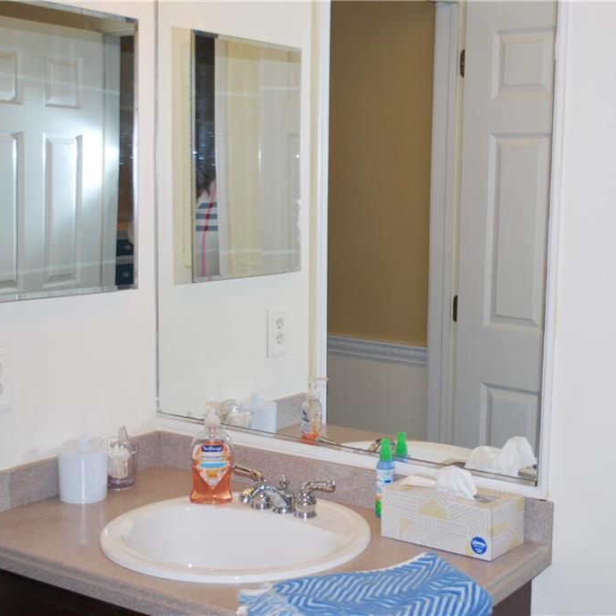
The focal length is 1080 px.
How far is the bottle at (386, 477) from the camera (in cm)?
205.6
